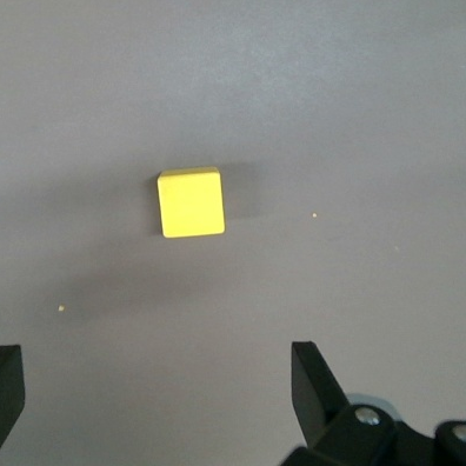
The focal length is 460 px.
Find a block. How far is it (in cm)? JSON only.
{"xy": [192, 202], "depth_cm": 35.6}
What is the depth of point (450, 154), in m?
0.391
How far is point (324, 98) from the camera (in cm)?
38.6
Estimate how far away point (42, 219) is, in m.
0.407
